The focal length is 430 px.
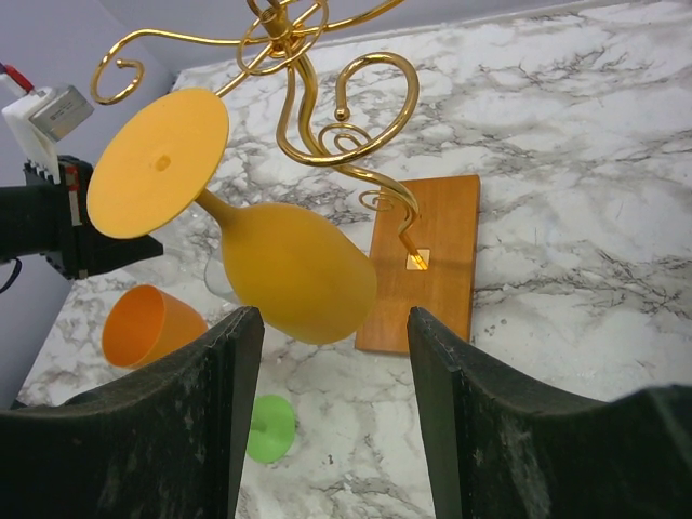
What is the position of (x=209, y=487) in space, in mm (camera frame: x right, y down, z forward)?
(-31, 50, 93)

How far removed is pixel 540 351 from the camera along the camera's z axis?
16.01 inches

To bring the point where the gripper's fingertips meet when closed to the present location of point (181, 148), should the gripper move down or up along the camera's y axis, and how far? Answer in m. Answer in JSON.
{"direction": "up", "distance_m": 0.067}

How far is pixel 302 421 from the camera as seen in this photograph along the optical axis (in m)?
0.478

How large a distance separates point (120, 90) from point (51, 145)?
636 mm

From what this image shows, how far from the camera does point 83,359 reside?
0.669m

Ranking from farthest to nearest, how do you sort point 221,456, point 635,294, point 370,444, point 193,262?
point 193,262, point 370,444, point 635,294, point 221,456

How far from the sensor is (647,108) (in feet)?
1.504

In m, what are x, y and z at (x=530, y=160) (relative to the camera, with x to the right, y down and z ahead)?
(0.210, -0.119, 0.490)

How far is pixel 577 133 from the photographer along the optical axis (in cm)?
48.0

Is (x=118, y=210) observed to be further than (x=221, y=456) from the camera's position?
Yes

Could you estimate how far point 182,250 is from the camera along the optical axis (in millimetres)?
674

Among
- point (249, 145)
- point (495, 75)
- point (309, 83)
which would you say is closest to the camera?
point (309, 83)

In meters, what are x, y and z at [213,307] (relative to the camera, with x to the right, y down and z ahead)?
(-0.192, 0.064, 0.599)

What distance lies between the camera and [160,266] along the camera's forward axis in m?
0.681

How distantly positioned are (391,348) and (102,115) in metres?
0.756

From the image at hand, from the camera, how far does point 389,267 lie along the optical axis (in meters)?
0.487

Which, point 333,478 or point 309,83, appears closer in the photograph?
point 309,83

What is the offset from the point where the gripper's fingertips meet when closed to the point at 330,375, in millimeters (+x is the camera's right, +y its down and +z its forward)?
(-16, 110, 337)

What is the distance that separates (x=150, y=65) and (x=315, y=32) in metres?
0.857

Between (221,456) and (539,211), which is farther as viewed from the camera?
(539,211)

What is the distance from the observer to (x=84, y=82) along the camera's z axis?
790 millimetres

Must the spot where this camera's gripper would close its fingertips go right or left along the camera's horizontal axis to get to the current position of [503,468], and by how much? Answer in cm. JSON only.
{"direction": "right", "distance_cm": 2.7}

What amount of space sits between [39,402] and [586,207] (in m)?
0.832

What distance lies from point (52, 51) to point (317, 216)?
775 mm

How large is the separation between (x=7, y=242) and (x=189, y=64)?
2.346 feet

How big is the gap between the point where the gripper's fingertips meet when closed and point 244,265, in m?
0.098
